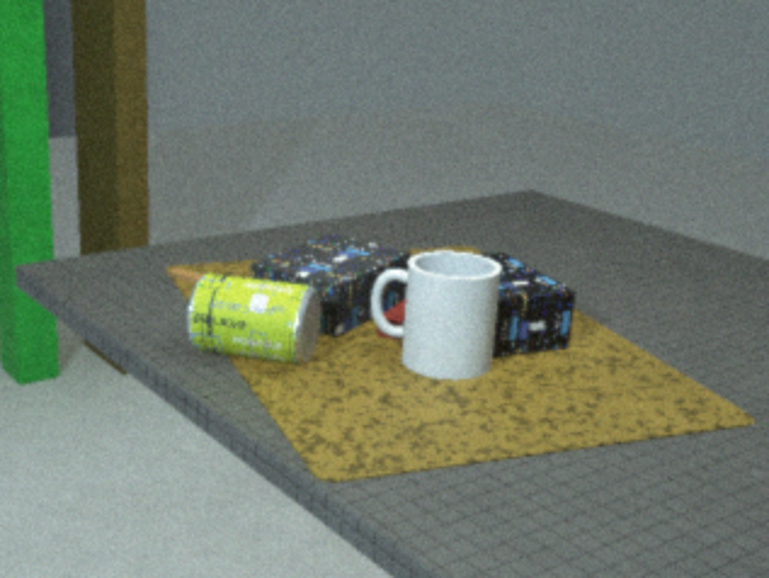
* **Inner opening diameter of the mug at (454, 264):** 7.5 centimetres
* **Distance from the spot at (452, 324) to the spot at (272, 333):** 16.2 centimetres
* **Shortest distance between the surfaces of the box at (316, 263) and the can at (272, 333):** 3.7 centimetres
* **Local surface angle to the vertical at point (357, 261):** 88 degrees
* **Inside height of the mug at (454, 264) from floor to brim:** 8.9 centimetres
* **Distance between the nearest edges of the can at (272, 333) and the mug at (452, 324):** 4.9 centimetres
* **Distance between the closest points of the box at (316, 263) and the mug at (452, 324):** 4.1 centimetres
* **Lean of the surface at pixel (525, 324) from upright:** 0 degrees
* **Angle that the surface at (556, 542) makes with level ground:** 0 degrees
